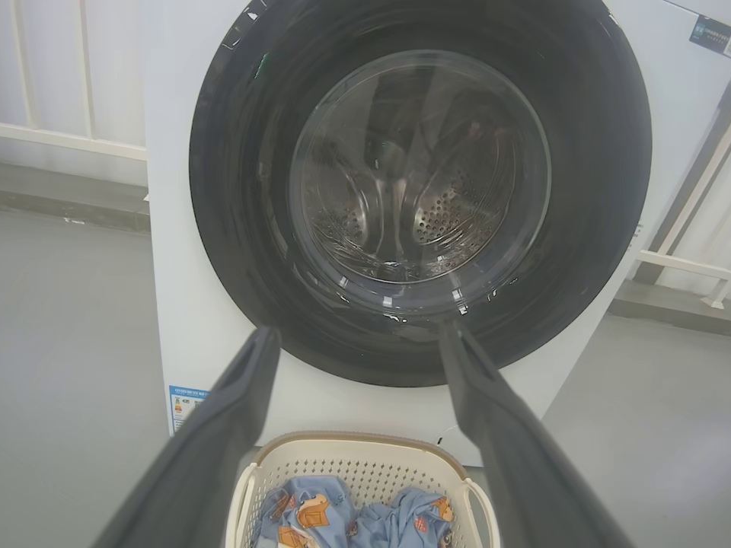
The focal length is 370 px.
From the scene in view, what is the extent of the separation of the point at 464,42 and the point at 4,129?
1405 mm

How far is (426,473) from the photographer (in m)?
0.539

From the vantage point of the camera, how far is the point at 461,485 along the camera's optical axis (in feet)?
1.625

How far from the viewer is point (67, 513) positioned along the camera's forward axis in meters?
0.488

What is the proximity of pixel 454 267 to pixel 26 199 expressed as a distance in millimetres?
1303

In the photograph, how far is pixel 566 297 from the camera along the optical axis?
0.444 metres

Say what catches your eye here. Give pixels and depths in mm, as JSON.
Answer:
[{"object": "door", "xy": [599, 190], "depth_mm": 388}, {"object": "basket", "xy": [355, 441], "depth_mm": 534}]

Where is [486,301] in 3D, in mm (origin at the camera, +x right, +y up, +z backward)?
(152, -34, -479)

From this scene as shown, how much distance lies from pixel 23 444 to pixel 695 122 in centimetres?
97.3

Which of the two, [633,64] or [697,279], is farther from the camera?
[697,279]

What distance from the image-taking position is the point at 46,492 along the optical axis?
505 mm

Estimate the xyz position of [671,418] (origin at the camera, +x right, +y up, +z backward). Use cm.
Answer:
(73.7, -35.1, -89.5)

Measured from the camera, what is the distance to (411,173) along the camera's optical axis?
447mm

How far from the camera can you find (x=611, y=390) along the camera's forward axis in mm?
957

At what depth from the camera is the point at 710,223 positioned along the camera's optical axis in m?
1.269

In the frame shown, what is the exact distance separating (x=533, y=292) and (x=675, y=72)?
0.267 metres

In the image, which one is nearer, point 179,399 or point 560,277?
point 560,277

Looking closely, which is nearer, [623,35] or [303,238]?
[623,35]
